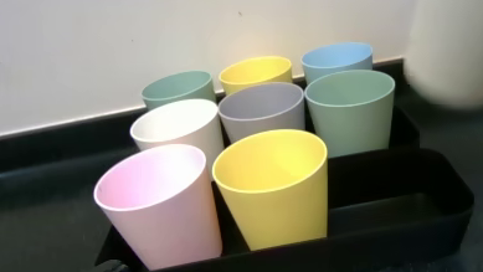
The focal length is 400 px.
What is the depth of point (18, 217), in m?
0.415
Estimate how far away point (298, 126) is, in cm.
33.5
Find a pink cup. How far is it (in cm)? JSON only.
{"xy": [176, 213], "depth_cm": 25.1}
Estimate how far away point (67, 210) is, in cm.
41.4
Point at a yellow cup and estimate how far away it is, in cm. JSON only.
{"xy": [270, 168], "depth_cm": 29.1}
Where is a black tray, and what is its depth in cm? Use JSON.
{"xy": [400, 193], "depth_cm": 33.3}
